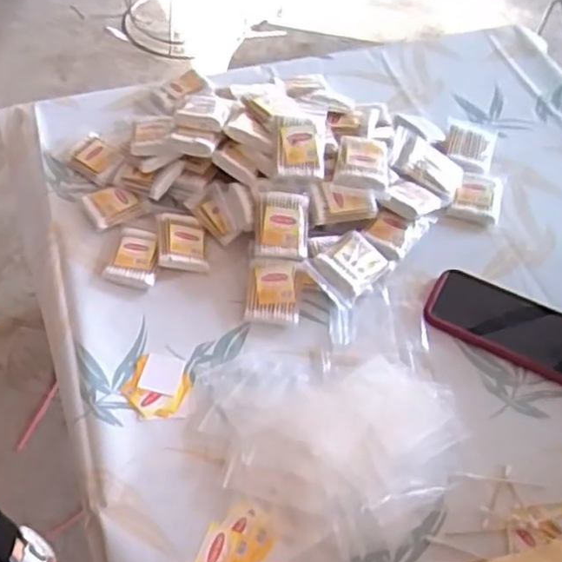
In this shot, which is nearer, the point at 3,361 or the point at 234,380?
the point at 234,380

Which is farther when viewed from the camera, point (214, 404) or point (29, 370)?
point (29, 370)

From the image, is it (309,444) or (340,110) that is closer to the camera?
(309,444)

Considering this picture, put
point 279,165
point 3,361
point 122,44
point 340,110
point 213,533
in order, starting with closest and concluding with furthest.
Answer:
point 213,533
point 279,165
point 340,110
point 3,361
point 122,44

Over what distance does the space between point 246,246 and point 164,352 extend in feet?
0.523

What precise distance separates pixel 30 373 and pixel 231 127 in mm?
672

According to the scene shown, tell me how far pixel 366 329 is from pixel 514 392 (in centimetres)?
15.9

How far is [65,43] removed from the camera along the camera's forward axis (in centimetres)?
187.4

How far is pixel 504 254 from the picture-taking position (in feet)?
2.682

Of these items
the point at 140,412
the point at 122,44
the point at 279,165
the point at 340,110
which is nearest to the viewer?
the point at 140,412

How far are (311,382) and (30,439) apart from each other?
0.659 meters

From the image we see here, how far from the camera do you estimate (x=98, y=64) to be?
1828 mm

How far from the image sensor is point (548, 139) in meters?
0.985

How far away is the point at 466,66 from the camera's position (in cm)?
106.9

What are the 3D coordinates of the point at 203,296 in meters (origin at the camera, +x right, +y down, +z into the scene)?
(-0.086, 0.017, 0.728)

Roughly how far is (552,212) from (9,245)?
1.028 m

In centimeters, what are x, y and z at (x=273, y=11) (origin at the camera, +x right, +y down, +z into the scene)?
(-2.9, -85.0, 214.1)

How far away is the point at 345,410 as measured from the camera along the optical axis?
0.622 meters

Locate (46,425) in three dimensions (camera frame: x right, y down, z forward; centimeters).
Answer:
(-41.0, 25.3, 112.5)

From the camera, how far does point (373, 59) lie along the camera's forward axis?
104.3 centimetres

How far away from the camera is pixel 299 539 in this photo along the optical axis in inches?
22.42

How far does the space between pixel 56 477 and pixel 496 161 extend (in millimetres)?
818

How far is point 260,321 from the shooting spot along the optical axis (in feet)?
2.330
